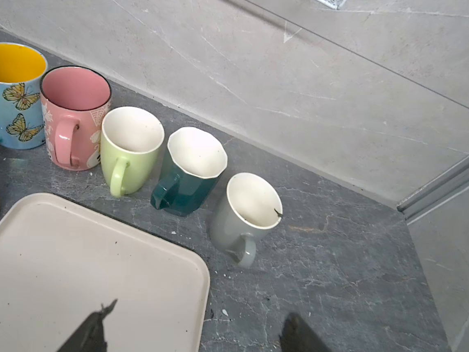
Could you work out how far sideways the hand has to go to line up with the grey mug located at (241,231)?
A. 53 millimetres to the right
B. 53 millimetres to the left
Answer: A. 53 millimetres to the right
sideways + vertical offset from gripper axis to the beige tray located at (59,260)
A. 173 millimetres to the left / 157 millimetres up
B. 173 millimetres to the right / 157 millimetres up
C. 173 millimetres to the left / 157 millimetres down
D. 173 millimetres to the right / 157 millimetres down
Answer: C. 173 millimetres to the left / 157 millimetres down
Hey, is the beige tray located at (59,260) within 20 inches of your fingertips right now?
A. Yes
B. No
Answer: A. Yes
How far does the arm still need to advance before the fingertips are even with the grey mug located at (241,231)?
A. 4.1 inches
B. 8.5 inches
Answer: B. 8.5 inches
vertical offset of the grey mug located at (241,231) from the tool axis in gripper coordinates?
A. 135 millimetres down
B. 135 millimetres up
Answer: A. 135 millimetres down
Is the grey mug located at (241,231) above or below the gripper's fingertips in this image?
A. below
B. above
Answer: B. above
